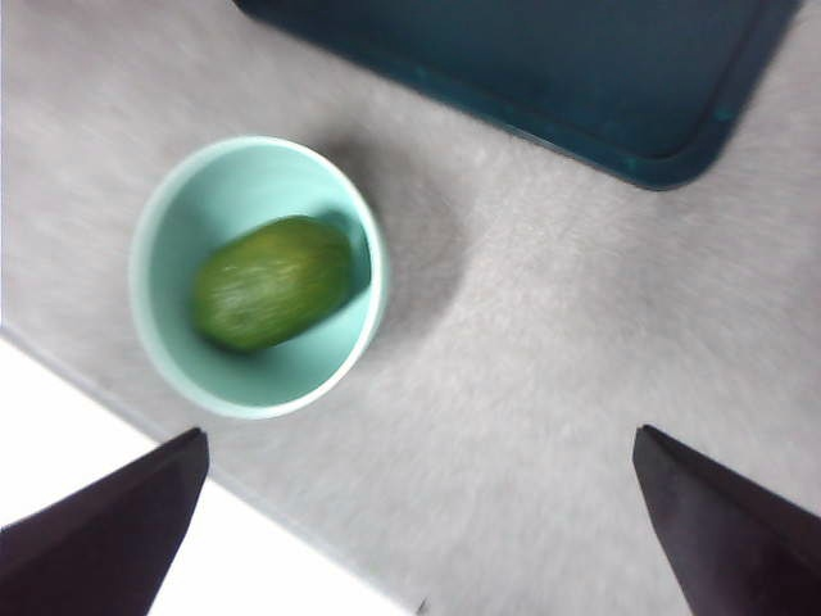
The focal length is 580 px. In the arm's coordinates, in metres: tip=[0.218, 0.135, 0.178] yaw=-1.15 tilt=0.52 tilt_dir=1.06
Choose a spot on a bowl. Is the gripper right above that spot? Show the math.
Bowl: at (168, 218)
Spot straight below the gripper: (527, 381)
Offset right in the picture ≈ -0.158 m
Offset up in the picture ≈ 0.074 m
Picture right, in the arm's axes = (cos(yaw), sin(yaw)) = (cos(-1.15), sin(-1.15)) = (0.408, -0.913)
Picture up, in the arm's axes = (-sin(yaw), cos(yaw)) = (0.913, 0.408)
Move = offset right × picture right + offset up × picture up = -0.158 × (0.408, -0.913) + 0.074 × (0.913, 0.408) = (0.003, 0.174) m
New position = tip + move = (0.218, 0.135) + (0.003, 0.174) = (0.221, 0.309) m
Length of the move = √(0.003² + 0.174²) = 0.174 m
Lined up (within 0.02 m)? 0.174 ≥ 0.02, so no
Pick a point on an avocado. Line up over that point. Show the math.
Avocado: at (272, 284)
Spot straight below the gripper: (527, 381)
Offset right in the picture ≈ -0.104 m
Offset up in the picture ≈ 0.043 m
Picture right, in the arm's axes = (cos(yaw), sin(yaw)) = (cos(-1.15), sin(-1.15)) = (0.408, -0.913)
Picture up, in the arm's axes = (-sin(yaw), cos(yaw)) = (0.913, 0.408)
Move = offset right × picture right + offset up × picture up = -0.104 × (0.408, -0.913) + 0.043 × (0.913, 0.408) = (-0.003, 0.112) m
New position = tip + move = (0.218, 0.135) + (-0.003, 0.112) = (0.215, 0.247) m
Length of the move = √((-0.003)² + 0.112²) = 0.112 m
Already lined up (within 0.02 m)? 0.112 ≥ 0.02, so no
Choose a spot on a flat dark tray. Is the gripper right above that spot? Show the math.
Flat dark tray: at (552, 66)
Spot straight below the gripper: (527, 381)
Offset right in the picture ≈ 0.011 m
Offset up in the picture ≈ 0.147 m
Picture right, in the arm's axes = (cos(yaw), sin(yaw)) = (cos(-1.15), sin(-1.15)) = (0.408, -0.913)
Picture up, in the arm's axes = (-sin(yaw), cos(yaw)) = (0.913, 0.408)
Move = offset right × picture right + offset up × picture up = 0.011 × (0.408, -0.913) + 0.147 × (0.913, 0.408) = (0.139, 0.050) m
New position = tip + move = (0.218, 0.135) + (0.139, 0.050) = (0.357, 0.185) m
Length of the move = √(0.139² + 0.050²) = 0.148 m
Lined up (within 0.02 m)? 0.148 ≥ 0.02, so no
